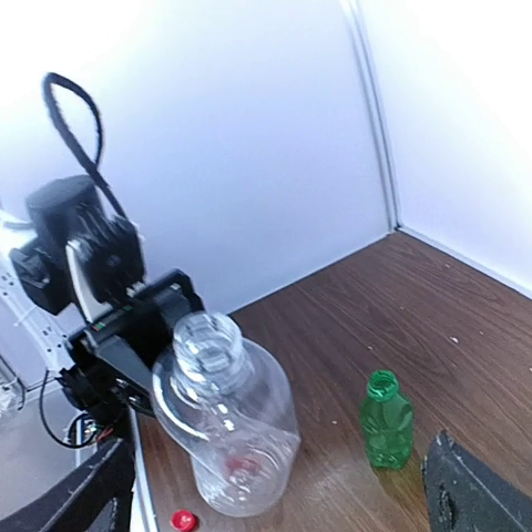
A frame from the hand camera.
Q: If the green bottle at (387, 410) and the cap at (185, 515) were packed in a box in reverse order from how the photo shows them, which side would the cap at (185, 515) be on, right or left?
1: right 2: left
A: 1
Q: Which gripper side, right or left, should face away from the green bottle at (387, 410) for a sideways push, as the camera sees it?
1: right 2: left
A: 2
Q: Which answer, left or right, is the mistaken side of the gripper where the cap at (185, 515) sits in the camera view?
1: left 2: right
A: 2
